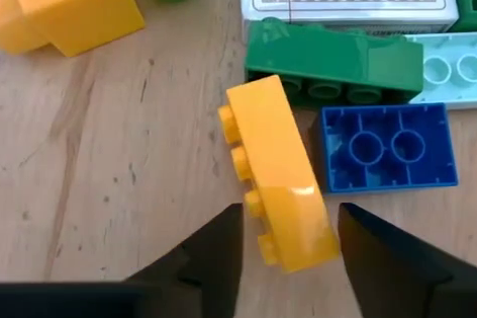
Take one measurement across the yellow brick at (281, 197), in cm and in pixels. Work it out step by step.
Physical size ≈ 6.3 cm
Edge pixels: (244, 84), (305, 268)
Size in the image = √((305 - 244)² + (268 - 84)²) = 194 px
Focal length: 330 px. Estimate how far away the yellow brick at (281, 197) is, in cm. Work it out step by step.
Depth = focal length · physical size / size in the image = 330 · 6.3 / 194 = 10.7 cm
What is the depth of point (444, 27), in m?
0.139
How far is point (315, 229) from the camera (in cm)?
10.2
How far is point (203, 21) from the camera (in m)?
0.150
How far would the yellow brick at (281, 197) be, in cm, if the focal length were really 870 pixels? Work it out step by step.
Depth = focal length · physical size / size in the image = 870 · 6.3 / 194 = 28.3 cm
